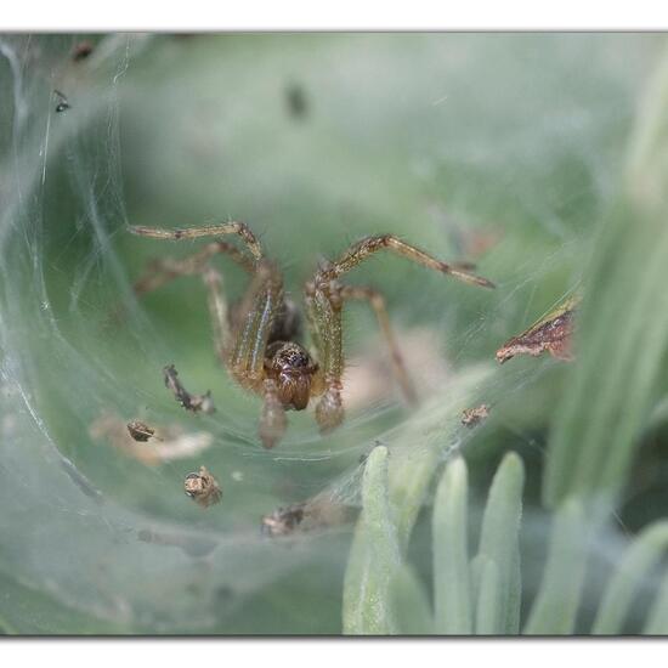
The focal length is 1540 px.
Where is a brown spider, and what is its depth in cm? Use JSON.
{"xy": [278, 320], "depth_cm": 9.7}
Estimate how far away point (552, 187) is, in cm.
10.2
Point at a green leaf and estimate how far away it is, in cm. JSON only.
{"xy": [371, 555], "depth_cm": 8.2}
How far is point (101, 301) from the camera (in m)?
0.092
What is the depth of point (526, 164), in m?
0.105
